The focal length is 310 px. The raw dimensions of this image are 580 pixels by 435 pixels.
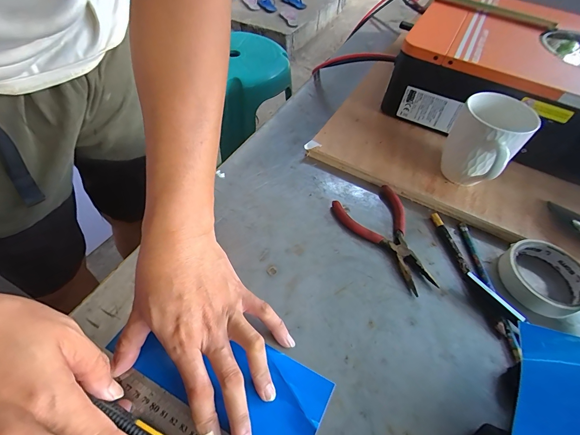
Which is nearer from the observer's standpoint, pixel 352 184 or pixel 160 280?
pixel 160 280

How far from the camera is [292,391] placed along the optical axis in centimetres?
28.0

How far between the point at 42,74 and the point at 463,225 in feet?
1.856

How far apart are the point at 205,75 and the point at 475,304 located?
359 millimetres

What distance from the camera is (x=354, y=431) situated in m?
0.268

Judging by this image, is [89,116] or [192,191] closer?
[192,191]

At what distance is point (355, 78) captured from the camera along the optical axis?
559 millimetres

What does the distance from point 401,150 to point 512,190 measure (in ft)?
0.524

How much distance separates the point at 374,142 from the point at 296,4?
2380 mm

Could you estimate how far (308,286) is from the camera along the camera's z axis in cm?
34.2

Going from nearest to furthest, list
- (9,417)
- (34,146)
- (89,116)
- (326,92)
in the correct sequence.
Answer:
(9,417) < (34,146) < (89,116) < (326,92)

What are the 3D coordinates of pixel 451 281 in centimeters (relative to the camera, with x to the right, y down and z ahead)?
(18.5, 7.3, 36.2)

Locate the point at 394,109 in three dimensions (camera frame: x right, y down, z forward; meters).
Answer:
(0.174, -0.179, 0.517)

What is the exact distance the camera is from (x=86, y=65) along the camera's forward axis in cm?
40.8

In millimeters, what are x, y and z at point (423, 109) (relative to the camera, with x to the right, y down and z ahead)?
(209, -169, 488)

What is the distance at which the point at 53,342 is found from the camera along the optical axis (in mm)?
203

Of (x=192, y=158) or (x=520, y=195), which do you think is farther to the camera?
(x=520, y=195)

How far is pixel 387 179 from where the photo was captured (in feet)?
1.440

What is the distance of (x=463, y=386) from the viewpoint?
29.3 centimetres

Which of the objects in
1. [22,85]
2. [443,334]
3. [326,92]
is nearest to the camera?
[443,334]

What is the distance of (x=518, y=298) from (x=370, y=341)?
18.1cm

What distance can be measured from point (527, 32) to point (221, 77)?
1.573ft

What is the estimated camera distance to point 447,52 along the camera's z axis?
1.389 feet
